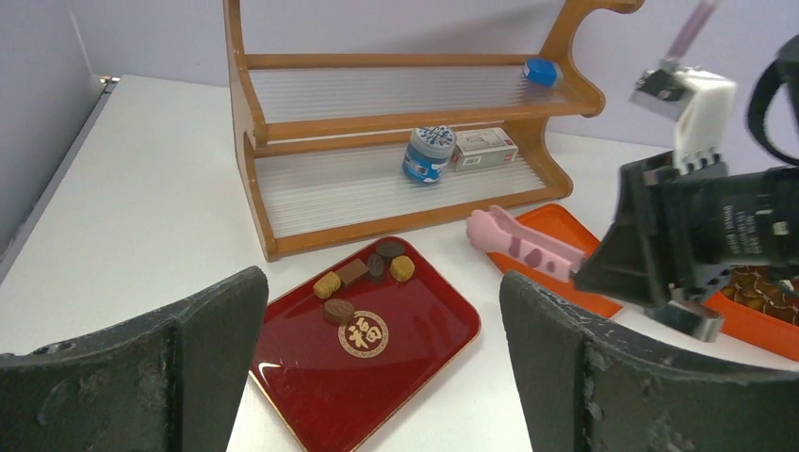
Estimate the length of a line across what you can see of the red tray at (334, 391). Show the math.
Real size ≈ 23.8 cm
Edge pixels: (277, 410), (430, 266)
Size in pixels = √((430 − 277)² + (410 − 266)²) = 210 px
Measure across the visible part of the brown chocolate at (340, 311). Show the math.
Real size ≈ 3.4 cm
Edge pixels: (323, 311), (354, 311)
Size in pixels = 354 − 323 = 31 px
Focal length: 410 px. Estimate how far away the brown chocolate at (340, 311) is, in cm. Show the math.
Distance = focal length × real size ÷ size in pixels = 410 × 3.4 ÷ 31 = 45.0 cm
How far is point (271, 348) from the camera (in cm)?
41.4
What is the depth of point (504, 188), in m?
0.66
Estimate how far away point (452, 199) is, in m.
0.62
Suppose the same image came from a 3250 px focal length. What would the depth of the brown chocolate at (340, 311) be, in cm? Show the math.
Distance = focal length × real size ÷ size in pixels = 3250 × 3.4 ÷ 31 = 356.5 cm
